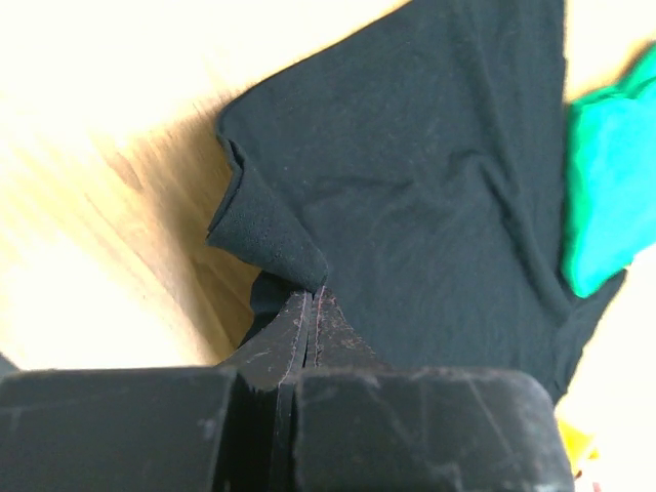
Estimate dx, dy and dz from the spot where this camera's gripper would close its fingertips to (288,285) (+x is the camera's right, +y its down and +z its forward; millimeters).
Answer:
(-12, -2, 19)

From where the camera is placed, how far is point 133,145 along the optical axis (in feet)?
0.677

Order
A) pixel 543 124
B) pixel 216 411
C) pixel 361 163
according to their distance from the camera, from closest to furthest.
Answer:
1. pixel 216 411
2. pixel 361 163
3. pixel 543 124

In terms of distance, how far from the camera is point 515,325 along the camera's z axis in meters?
0.500

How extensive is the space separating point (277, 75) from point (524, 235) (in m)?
0.311

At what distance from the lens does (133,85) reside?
0.198 m

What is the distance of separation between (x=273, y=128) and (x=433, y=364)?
0.302m

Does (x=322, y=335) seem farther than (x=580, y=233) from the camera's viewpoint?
No

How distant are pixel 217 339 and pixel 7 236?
131mm

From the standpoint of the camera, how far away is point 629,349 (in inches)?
30.98

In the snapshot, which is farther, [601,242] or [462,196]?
[601,242]

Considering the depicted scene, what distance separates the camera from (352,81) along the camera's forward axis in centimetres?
26.4

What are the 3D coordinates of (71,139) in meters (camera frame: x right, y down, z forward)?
(-0.125, -0.054, 0.191)

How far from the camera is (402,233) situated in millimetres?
336

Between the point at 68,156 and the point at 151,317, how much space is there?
0.100 metres

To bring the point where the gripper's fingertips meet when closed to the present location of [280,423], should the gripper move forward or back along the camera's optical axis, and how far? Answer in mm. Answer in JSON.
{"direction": "back", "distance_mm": 97}

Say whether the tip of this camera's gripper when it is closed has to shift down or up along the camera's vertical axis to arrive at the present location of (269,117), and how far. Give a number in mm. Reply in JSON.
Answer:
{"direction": "up", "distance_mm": 97}

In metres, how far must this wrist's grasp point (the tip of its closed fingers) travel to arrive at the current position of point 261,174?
0.125

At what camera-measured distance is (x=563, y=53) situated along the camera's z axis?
0.377 meters

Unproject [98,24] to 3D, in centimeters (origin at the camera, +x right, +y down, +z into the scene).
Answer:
(-10.7, -10.5, 18.3)

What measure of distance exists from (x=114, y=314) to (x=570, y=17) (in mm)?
451

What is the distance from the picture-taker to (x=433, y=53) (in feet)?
0.964

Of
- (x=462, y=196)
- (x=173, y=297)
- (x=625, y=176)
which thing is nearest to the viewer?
(x=173, y=297)

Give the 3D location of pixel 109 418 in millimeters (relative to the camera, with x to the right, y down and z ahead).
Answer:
(-18, 13, 32)

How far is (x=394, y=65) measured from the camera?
0.278m
